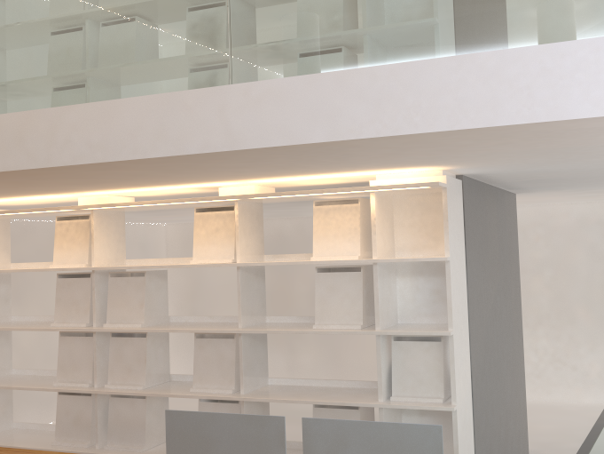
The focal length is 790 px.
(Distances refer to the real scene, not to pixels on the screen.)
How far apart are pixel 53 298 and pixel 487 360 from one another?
442cm

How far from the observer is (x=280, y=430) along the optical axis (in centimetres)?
259

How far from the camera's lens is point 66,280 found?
14.7ft

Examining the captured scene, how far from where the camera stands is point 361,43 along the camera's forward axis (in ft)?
8.40

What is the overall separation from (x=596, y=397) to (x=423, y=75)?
224 inches

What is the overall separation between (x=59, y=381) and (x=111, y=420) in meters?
0.39

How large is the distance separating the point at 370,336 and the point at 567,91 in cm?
600

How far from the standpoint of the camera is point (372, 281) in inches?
155

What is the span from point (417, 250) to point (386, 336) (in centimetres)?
47

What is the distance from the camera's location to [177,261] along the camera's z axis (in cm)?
447

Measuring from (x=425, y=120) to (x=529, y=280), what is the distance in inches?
213

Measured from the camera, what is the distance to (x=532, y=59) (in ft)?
7.36

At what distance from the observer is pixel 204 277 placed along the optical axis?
28.8 ft

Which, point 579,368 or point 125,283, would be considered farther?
point 579,368

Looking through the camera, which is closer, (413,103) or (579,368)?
(413,103)

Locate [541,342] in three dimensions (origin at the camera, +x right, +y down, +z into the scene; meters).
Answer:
(2.23, 1.07, 7.37)

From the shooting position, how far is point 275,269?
844cm

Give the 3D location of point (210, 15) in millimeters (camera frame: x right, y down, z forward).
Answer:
(-326, -752, 2782)

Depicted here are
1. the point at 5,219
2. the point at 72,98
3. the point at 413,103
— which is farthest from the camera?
the point at 5,219

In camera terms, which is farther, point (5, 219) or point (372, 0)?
point (5, 219)

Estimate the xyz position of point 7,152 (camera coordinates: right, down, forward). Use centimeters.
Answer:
(-113, -29, 300)

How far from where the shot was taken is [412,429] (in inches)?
95.3

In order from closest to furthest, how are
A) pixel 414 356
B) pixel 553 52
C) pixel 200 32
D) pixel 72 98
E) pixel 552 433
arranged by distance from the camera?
pixel 553 52
pixel 200 32
pixel 72 98
pixel 414 356
pixel 552 433
